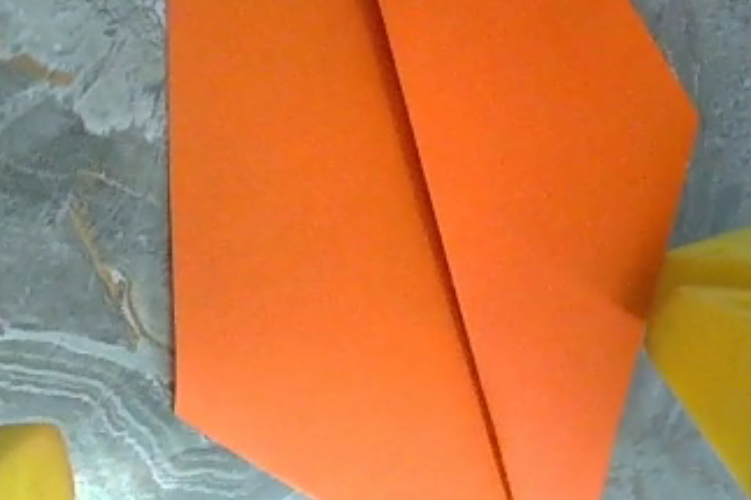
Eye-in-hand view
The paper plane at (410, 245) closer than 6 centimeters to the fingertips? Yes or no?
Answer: No.
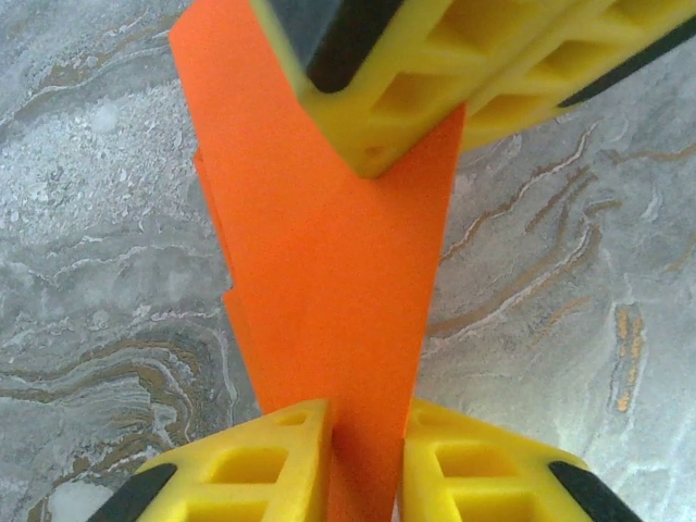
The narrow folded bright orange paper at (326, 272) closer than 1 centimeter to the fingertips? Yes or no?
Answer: No.
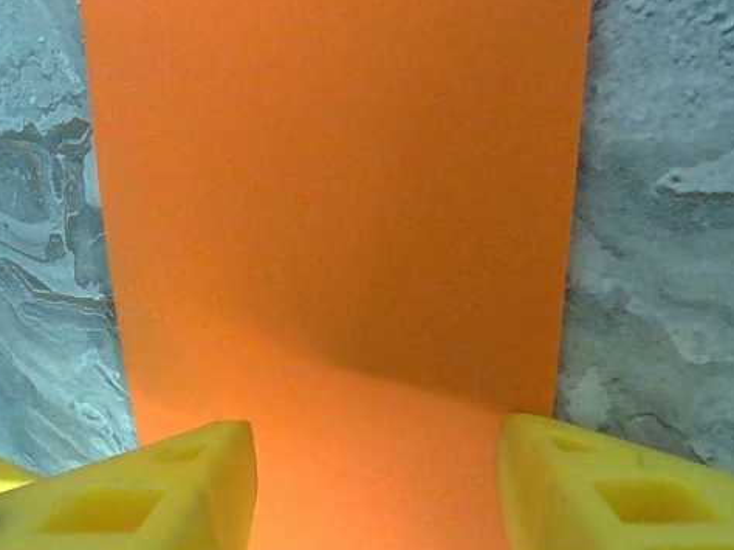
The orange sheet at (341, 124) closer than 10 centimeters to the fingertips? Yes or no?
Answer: Yes.
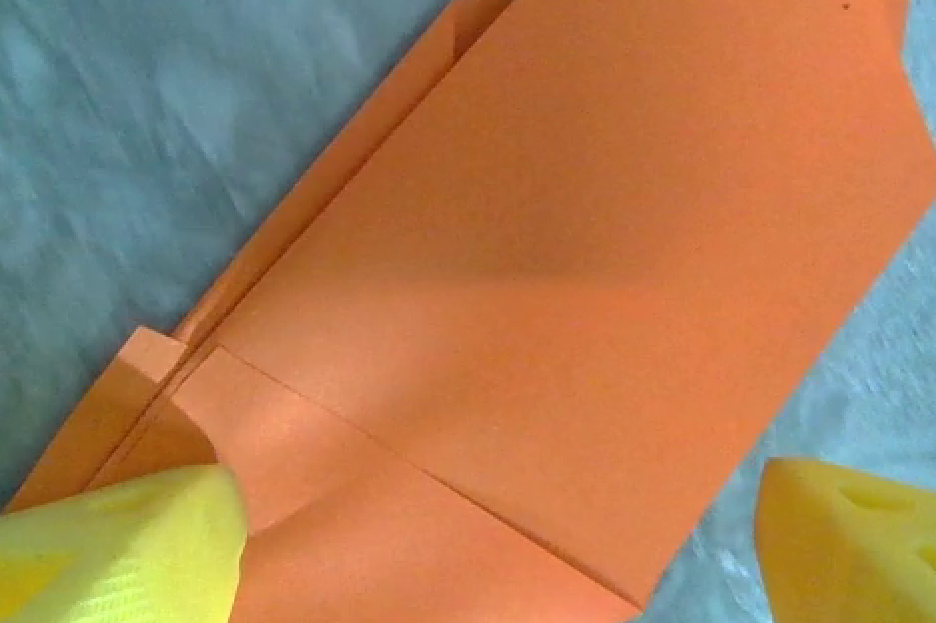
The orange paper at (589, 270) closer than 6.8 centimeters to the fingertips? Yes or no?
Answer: Yes.
